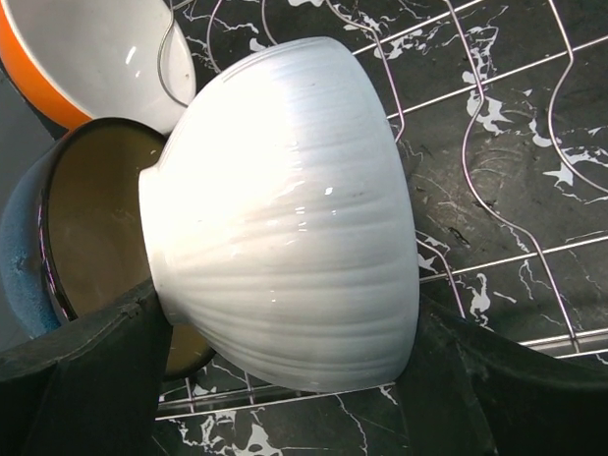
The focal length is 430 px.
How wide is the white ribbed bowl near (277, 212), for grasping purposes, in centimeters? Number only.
7.0
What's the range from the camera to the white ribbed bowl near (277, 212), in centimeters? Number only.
9.5
